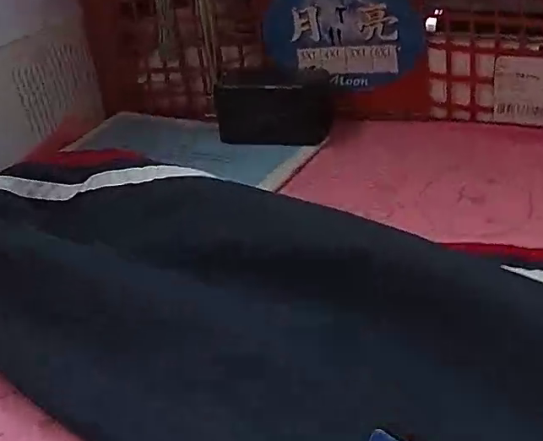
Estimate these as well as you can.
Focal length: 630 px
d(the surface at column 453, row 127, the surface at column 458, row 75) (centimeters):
3.2
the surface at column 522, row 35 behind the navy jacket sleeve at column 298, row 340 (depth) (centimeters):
13.2
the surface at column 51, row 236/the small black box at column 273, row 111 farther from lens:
small black box at column 273, row 111
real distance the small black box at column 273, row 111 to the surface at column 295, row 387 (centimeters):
21.9
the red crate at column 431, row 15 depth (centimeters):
35.8
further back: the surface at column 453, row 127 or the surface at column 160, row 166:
surface at column 453, row 127
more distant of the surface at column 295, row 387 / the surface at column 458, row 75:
surface at column 458, row 75
